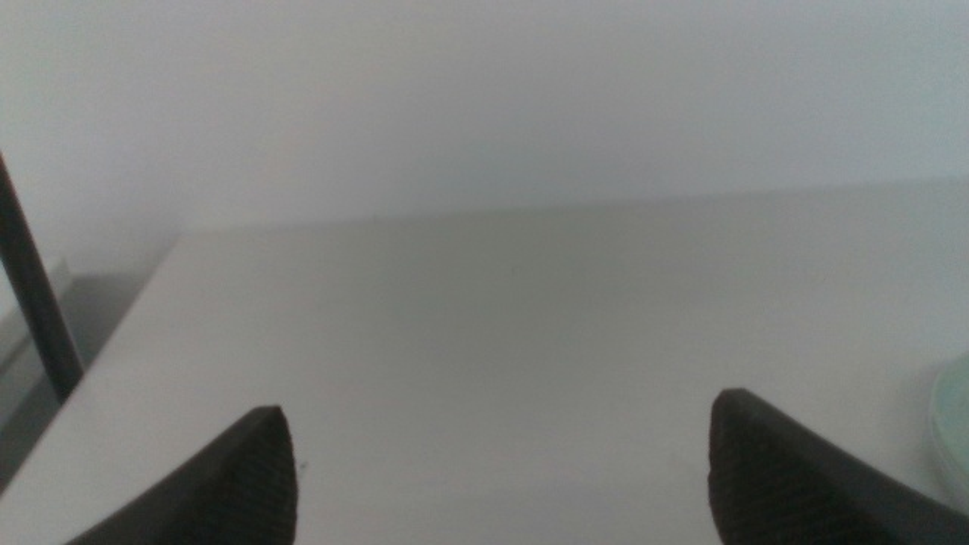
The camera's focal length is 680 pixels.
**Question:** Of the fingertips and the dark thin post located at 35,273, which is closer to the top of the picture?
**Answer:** the dark thin post located at 35,273

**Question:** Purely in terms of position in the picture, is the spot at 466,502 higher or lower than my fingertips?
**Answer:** lower

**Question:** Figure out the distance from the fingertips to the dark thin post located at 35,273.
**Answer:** approximately 398 mm

